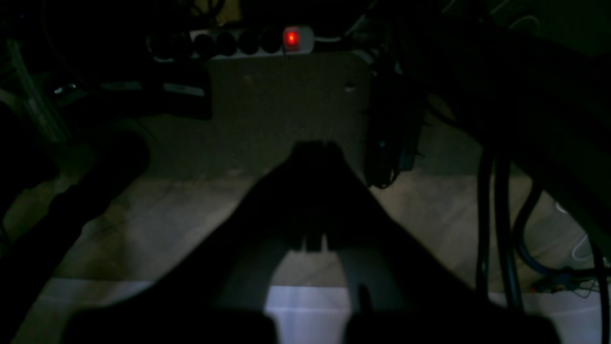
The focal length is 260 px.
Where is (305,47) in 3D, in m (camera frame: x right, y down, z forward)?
(-0.009, -0.200, 0.407)

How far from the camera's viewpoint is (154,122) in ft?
2.019

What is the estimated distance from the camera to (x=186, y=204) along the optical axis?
756 millimetres

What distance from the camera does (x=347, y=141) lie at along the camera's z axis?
0.621m

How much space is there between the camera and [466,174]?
0.704 meters

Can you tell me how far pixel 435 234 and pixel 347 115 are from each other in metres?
0.506

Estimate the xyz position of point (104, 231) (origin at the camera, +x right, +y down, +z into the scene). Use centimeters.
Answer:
(-67.1, 18.6, 83.7)

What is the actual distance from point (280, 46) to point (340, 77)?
17.5 centimetres

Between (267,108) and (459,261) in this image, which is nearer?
(267,108)

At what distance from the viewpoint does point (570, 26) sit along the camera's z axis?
519 mm

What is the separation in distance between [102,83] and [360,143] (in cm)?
54.2

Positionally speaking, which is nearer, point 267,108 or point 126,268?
point 267,108

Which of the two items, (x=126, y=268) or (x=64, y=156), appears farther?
(x=126, y=268)

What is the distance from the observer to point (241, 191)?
0.718 meters

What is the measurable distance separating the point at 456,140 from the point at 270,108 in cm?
46.5

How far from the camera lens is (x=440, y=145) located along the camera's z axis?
0.656m

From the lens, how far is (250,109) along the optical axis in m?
0.586
